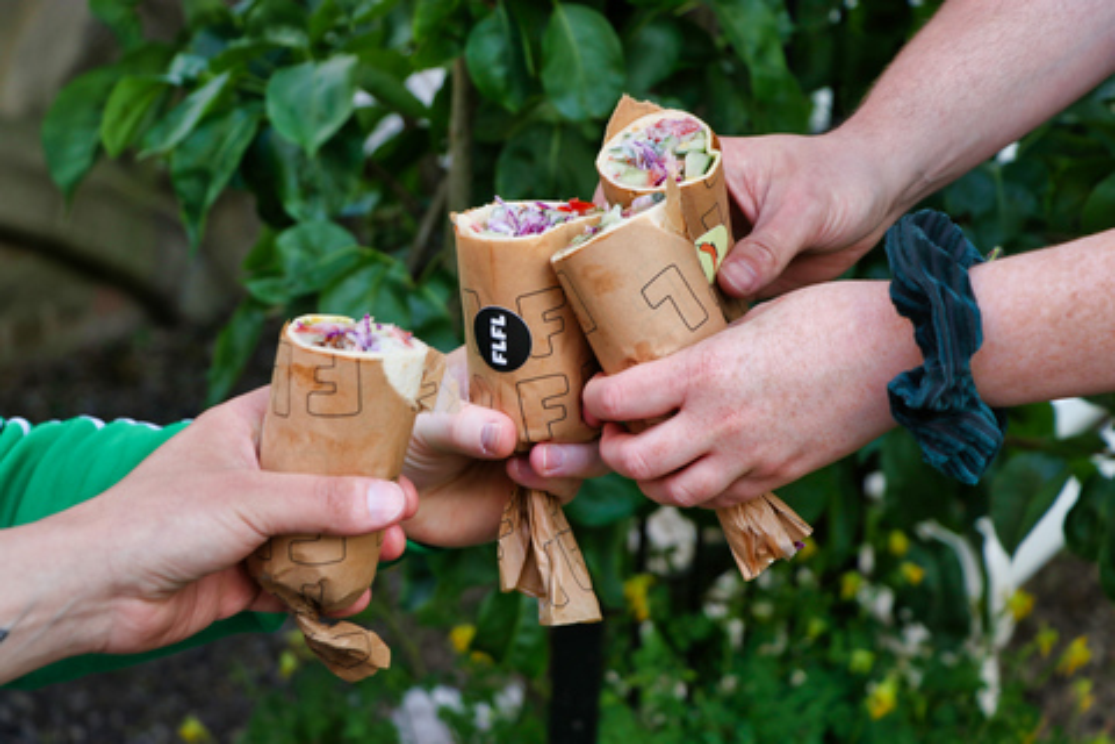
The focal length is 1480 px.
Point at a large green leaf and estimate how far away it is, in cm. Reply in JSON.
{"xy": [210, 163], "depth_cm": 89.4}
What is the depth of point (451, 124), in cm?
94.5
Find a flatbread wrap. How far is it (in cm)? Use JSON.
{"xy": [528, 380], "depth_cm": 73.0}
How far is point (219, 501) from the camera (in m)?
0.68
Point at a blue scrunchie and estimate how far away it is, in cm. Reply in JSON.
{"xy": [941, 347], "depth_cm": 66.1}
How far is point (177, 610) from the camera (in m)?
0.72
